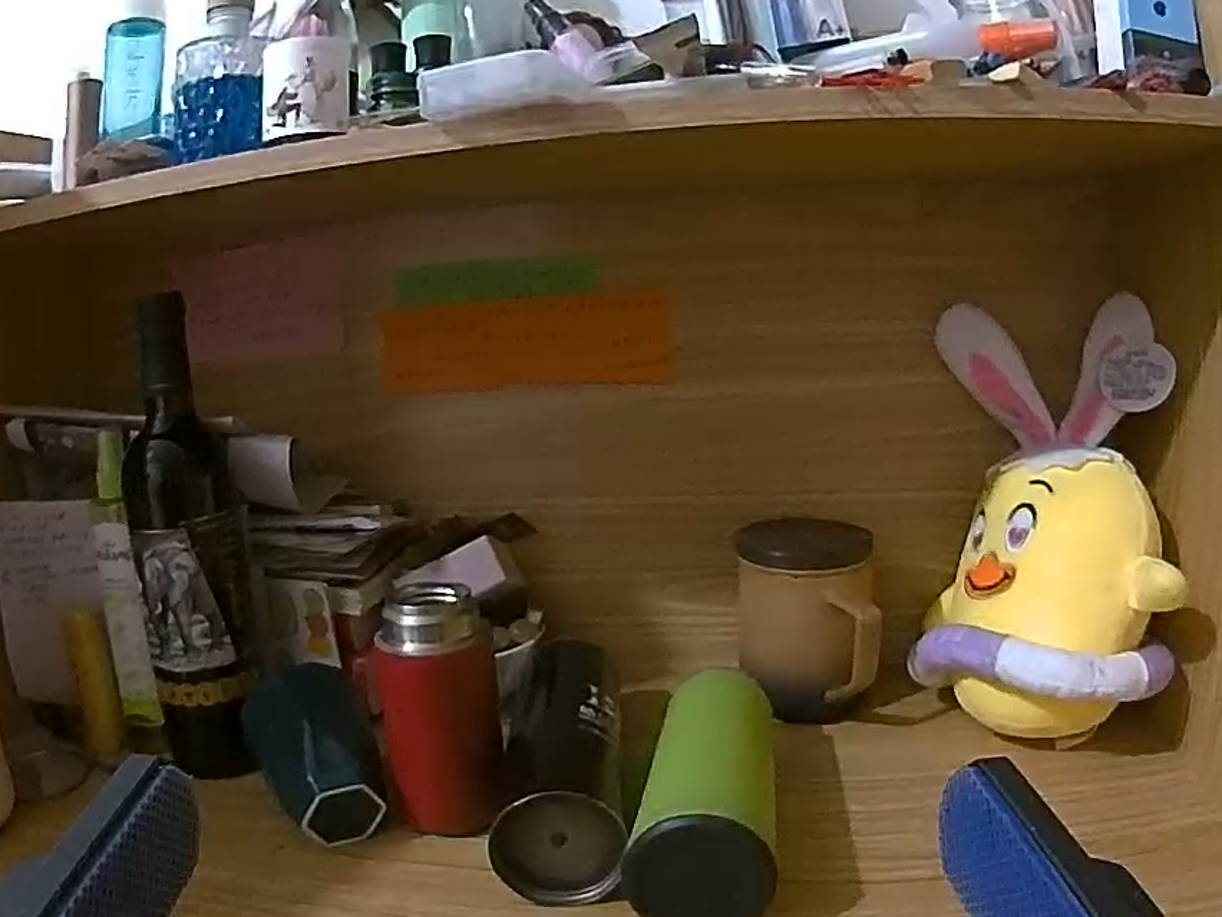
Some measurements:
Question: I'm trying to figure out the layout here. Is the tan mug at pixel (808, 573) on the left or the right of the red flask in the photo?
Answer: Right

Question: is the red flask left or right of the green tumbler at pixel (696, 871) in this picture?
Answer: Left

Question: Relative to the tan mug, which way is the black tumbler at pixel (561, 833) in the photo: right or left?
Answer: Left

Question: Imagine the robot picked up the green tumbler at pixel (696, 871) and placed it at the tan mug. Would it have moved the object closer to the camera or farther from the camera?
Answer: Farther

